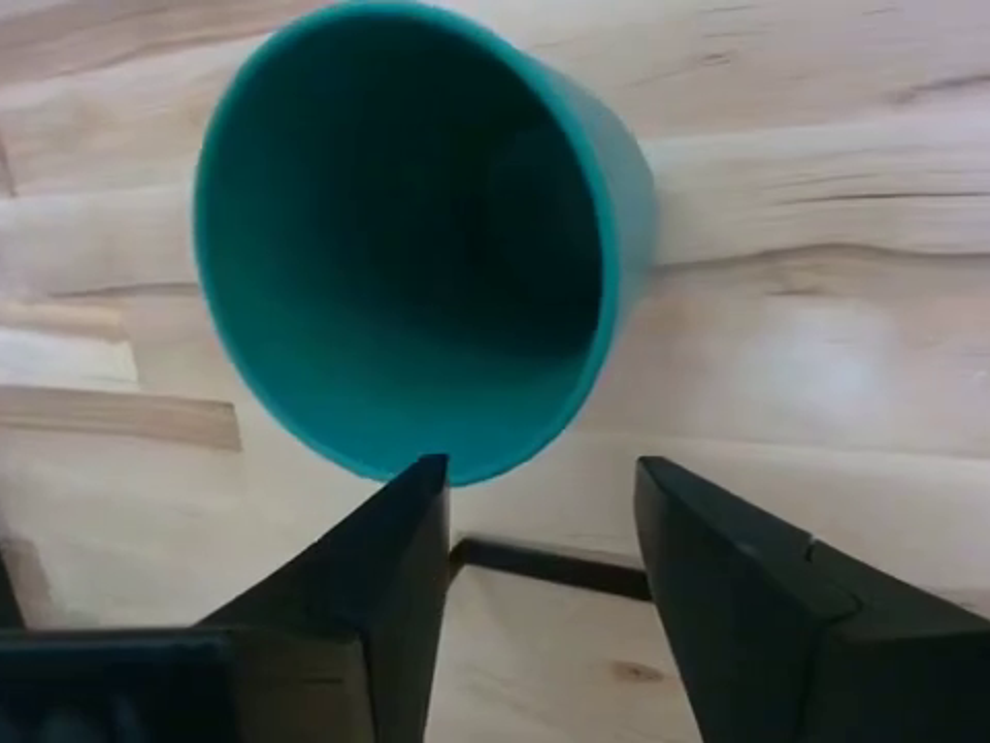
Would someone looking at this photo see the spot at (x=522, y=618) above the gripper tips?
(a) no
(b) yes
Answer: a
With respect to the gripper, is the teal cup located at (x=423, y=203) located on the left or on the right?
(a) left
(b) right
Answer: a
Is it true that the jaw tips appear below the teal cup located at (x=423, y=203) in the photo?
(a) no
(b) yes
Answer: b
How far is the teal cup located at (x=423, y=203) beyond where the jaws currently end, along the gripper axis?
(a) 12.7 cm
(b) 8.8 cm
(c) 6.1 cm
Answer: b
